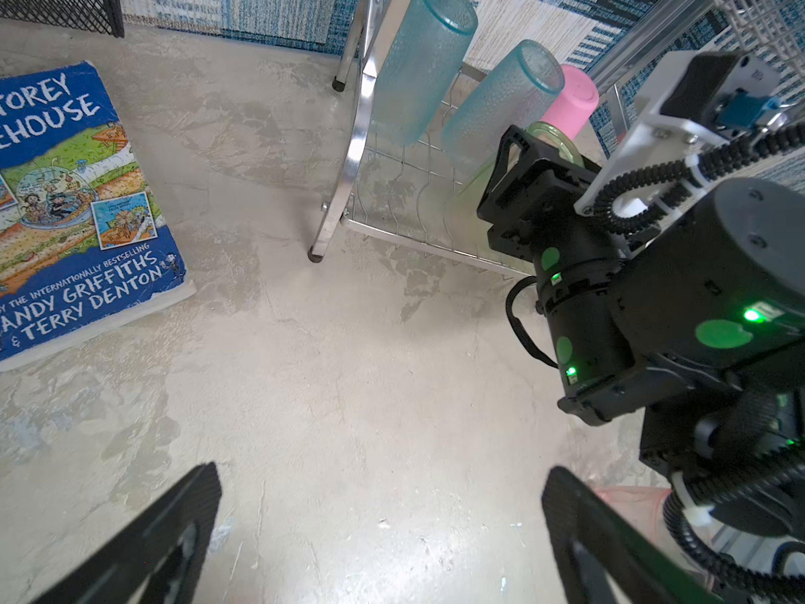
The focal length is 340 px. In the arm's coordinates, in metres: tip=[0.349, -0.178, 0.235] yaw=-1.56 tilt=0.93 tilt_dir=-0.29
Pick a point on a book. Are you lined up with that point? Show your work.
Book: at (62, 260)
Where the gripper would land if lowered vertically: (277, 461)
Gap right in the image ≈ -0.168 m
Gap up in the image ≈ 0.125 m
Image right, in the arm's axes = (cos(yaw), sin(yaw)) = (cos(-1.56), sin(-1.56)) = (0.011, -1.000)
Image up, in the arm's axes = (-sin(yaw), cos(yaw)) = (1.000, 0.011)
Move = gap right × image right + gap up × image up = -0.168 × (0.011, -1.000) + 0.125 × (1.000, 0.011) = (0.123, 0.169) m
Target = tip + move = (0.349, -0.178) + (0.123, 0.169) = (0.472, -0.009) m
Distance to move = √(0.123² + 0.169²) = 0.209 m
Lined up (within 0.02 m)? 0.209 ≥ 0.02, so no
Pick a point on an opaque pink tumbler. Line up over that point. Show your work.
Opaque pink tumbler: at (568, 114)
Where the gripper would land if lowered vertically: (277, 461)
Gap right in the image ≈ 0.243 m
Gap up in the image ≈ 0.309 m
Image right, in the arm's axes = (cos(yaw), sin(yaw)) = (cos(-1.56), sin(-1.56)) = (0.011, -1.000)
Image up, in the arm's axes = (-sin(yaw), cos(yaw)) = (1.000, 0.011)
Move = gap right × image right + gap up × image up = 0.243 × (0.011, -1.000) + 0.309 × (1.000, 0.011) = (0.312, -0.240) m
Target = tip + move = (0.349, -0.178) + (0.312, -0.240) = (0.661, -0.418) m
Distance to move = √(0.312² + (-0.240)²) = 0.394 m
Lined up already (within 0.02 m)? 0.394 ≥ 0.02, so no
